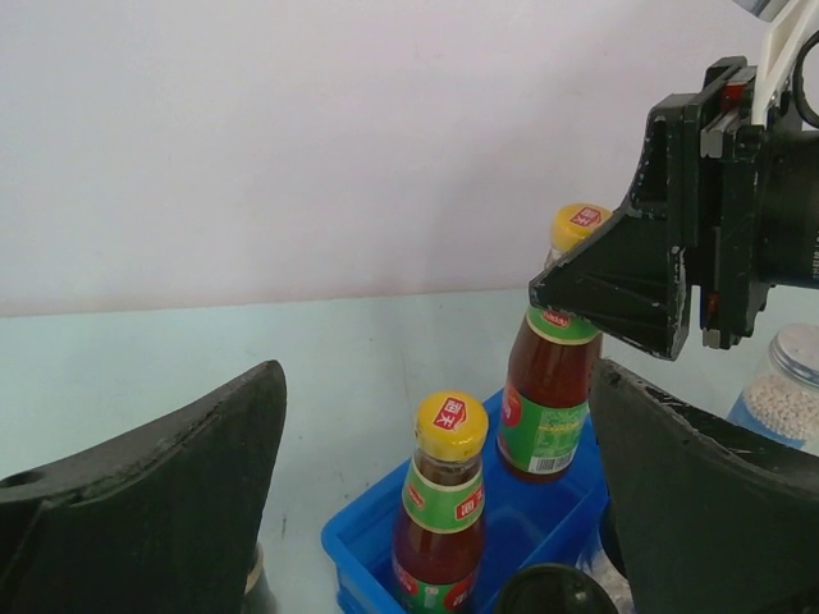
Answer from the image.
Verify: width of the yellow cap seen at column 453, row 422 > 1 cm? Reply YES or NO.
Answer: YES
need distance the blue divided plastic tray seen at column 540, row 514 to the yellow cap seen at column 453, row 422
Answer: 22 cm
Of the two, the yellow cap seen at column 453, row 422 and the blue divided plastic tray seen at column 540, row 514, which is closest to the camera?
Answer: The yellow cap
